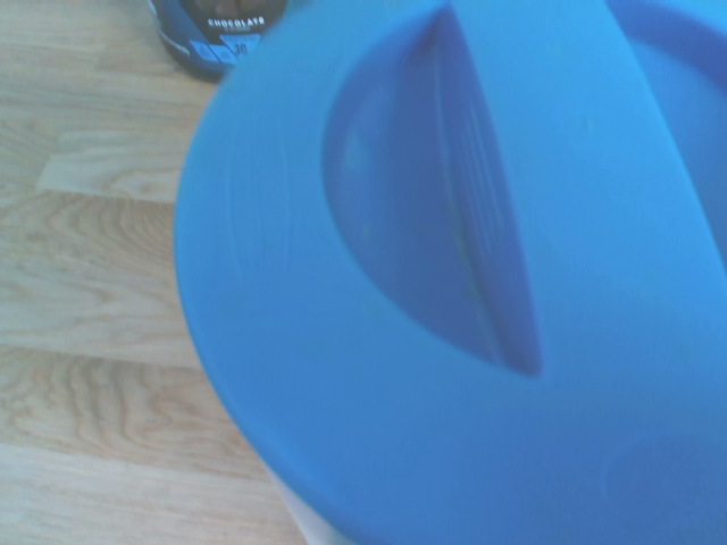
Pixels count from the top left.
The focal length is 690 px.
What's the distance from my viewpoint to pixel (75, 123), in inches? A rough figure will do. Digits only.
20
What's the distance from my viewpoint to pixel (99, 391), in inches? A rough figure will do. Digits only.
16
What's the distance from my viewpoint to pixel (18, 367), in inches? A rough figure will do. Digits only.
16
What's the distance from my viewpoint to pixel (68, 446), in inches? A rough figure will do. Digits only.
15
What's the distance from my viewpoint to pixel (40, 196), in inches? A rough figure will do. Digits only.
19
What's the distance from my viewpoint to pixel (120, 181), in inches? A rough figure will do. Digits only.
19
